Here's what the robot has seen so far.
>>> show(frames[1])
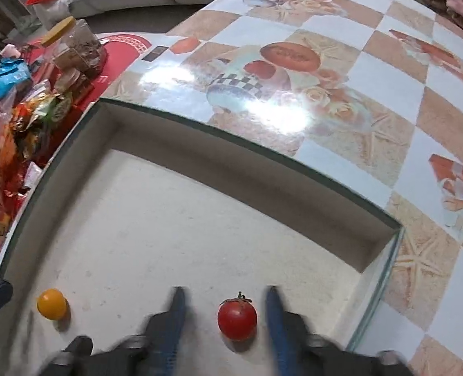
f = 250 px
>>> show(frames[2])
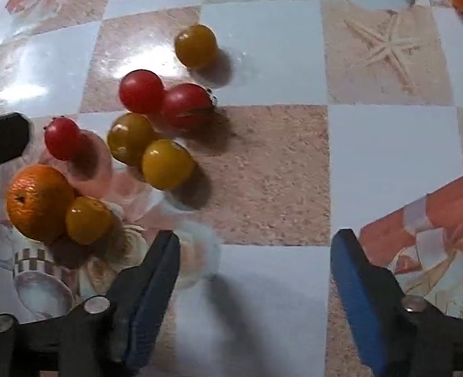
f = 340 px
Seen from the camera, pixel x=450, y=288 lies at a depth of 126 mm.
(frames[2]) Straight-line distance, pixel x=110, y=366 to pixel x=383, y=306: 68 mm.
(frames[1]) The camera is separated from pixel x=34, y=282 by 147 mm.
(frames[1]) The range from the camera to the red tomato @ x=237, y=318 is 105 mm.
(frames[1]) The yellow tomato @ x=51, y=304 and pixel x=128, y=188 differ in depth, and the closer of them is the yellow tomato @ x=51, y=304.
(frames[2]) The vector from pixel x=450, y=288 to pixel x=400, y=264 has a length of 28 mm.
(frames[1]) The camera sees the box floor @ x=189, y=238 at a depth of 142 mm.
